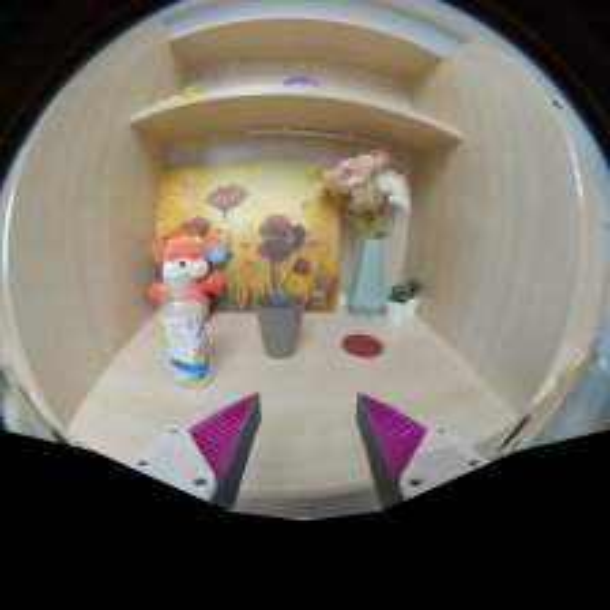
<question>Who is nearer to the camera, the bottle or the tall bluish vase?</question>
<answer>the bottle</answer>
<question>Who is nearer to the camera, the tiny potted plant or the desk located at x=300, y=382?</question>
<answer>the desk</answer>
<question>Who is nearer to the camera, the grey cup or the small red coaster?</question>
<answer>the grey cup</answer>
<question>Estimate depth: the yellow flower poster.</question>
<answer>22.5 inches</answer>
<question>depth from camera for the shelf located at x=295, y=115</question>
<answer>16.8 inches</answer>
<question>The grey cup: how wide?</question>
<answer>2.7 inches</answer>
